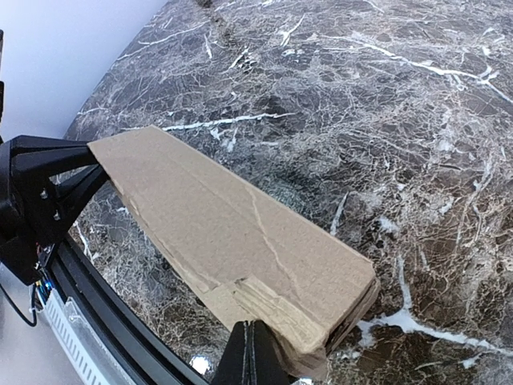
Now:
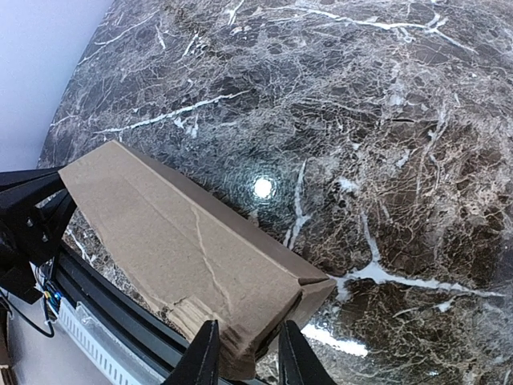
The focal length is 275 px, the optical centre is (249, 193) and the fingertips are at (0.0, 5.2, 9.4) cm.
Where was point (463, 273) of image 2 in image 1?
[492, 330]
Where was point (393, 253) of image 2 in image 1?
[426, 302]
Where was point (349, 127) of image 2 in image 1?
[395, 166]
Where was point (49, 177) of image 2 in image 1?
[75, 149]
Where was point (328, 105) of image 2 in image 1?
[376, 141]
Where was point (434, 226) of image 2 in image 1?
[469, 278]
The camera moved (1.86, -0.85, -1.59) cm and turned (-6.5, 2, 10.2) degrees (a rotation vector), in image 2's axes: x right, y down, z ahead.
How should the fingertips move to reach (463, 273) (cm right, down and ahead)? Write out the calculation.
In image 1: (492, 330)
Lens distortion: too large to triangulate
Estimated depth ≈ 14.1 cm
Right of the camera ≈ 14.5 cm
Down from the camera ≈ 5.4 cm
Offset = (right, down, depth) − fingertips = (14.5, 5.4, 14.1) − (0.0, 5.2, 9.4) = (14.5, 0.2, 4.7) cm
If I closed now, would that point be between the fingertips? no
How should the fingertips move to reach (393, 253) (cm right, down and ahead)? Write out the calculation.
In image 1: (426, 302)
Lens distortion: too large to triangulate
Estimated depth ≈ 16.8 cm
Right of the camera ≈ 9.9 cm
Down from the camera ≈ 4.2 cm
Offset = (right, down, depth) − fingertips = (9.9, 4.2, 16.8) − (0.0, 5.2, 9.4) = (9.9, -1.0, 7.4) cm
If I closed now, would that point be between the fingertips? no
